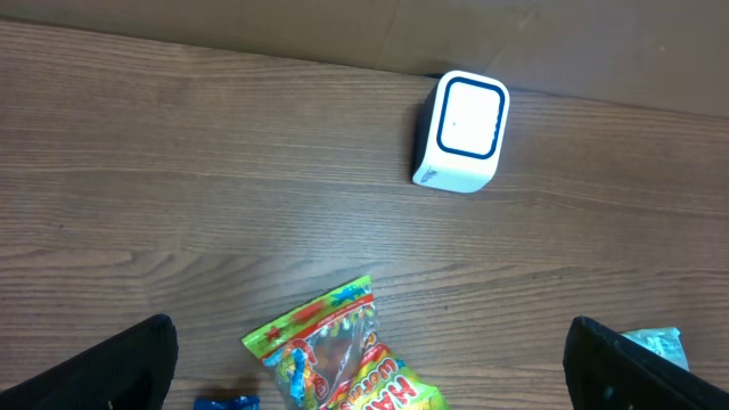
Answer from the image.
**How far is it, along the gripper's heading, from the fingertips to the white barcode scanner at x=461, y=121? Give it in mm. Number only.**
345

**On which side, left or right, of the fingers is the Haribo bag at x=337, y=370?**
left

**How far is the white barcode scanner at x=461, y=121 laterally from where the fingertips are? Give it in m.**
right: 0.108

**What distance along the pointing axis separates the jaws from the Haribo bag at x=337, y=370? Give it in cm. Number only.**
18.1

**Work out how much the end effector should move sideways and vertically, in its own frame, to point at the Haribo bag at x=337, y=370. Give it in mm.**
left: 27, then down: 230

